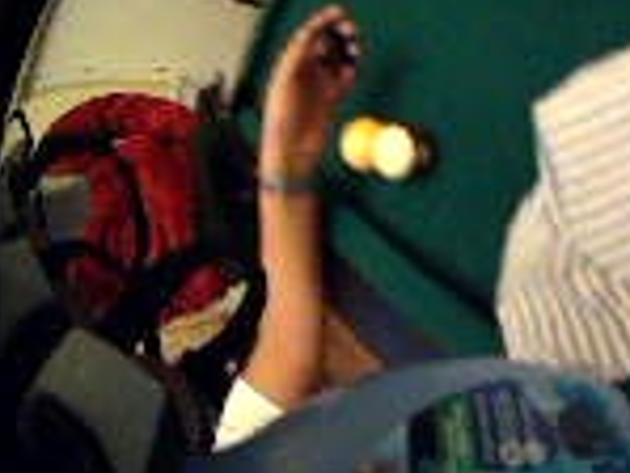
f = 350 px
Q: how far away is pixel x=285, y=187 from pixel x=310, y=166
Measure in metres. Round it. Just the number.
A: 0.03
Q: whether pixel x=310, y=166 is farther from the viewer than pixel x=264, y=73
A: No.
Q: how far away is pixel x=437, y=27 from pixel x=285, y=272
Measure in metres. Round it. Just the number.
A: 0.30
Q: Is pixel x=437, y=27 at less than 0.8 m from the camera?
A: Yes.
